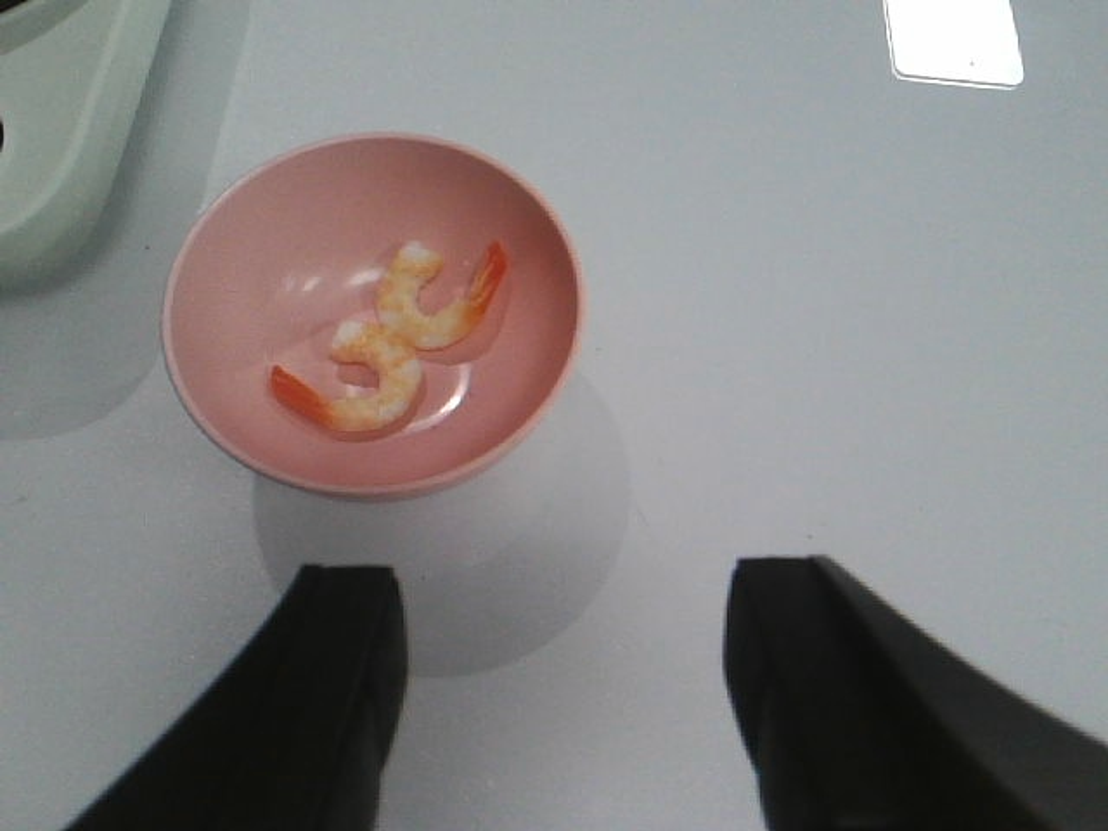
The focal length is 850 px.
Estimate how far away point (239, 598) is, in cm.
29.5
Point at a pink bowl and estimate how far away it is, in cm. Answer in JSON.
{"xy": [279, 264], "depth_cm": 31.1}
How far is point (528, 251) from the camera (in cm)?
31.1
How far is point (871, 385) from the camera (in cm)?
34.1
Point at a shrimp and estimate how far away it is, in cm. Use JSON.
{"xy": [418, 264], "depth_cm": 32.7}
